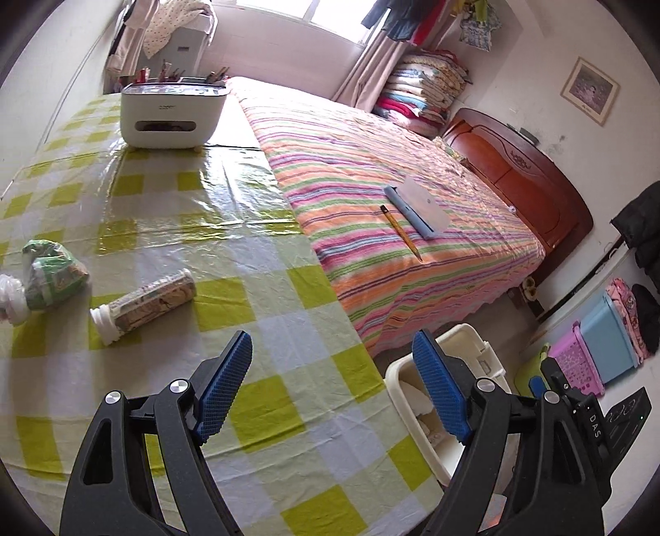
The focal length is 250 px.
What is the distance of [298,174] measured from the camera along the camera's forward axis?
47.9cm

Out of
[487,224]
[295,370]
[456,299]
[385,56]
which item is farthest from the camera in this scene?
[385,56]

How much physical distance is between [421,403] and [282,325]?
0.832 feet

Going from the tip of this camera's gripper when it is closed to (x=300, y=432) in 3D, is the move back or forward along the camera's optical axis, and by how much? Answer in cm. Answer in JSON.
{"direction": "forward", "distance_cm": 4.8}

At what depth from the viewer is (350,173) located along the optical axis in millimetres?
552

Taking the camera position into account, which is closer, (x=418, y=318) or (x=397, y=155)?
(x=418, y=318)

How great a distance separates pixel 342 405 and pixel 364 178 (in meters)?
0.488

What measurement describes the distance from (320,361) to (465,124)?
8.861 feet

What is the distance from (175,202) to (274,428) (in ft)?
0.978

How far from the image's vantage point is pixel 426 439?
0.659 feet

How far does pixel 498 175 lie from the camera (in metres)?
1.747

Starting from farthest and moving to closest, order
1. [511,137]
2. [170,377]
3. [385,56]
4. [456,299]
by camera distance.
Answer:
[385,56], [511,137], [456,299], [170,377]

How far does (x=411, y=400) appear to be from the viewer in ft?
1.080

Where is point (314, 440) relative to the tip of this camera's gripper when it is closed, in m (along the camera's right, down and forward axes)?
(-0.014, 0.107, 0.047)

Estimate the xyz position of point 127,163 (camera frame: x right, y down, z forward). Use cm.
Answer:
(-34.1, -18.0, 29.4)

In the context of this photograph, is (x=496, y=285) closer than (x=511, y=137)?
Yes

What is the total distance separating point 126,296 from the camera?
0.524 feet

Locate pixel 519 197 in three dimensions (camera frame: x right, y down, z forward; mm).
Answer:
(1565, -607, 1617)

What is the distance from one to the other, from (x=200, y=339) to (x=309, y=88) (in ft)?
9.422

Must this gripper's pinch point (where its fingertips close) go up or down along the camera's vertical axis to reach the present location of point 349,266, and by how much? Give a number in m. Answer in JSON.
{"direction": "up", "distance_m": 0.041}

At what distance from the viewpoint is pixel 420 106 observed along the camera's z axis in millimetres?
1998

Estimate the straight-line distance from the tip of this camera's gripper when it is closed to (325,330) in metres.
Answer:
0.133

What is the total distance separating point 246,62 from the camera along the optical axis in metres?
1.722

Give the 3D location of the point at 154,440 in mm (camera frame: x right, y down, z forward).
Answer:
(-132, 127, 122)

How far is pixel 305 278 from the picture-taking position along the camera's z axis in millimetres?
297

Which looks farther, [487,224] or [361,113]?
[361,113]

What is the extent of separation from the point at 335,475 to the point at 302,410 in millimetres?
66
